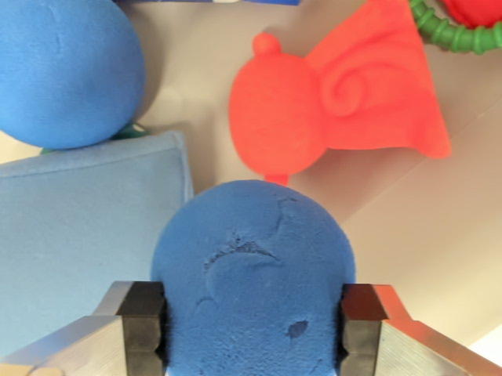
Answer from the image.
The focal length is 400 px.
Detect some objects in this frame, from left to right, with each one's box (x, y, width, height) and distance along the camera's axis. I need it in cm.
light blue fabric cloth: [0, 132, 192, 224]; 14.4 cm
red toy: [229, 0, 221, 185]; 14.2 cm
green ring: [409, 0, 93, 55]; 16.1 cm

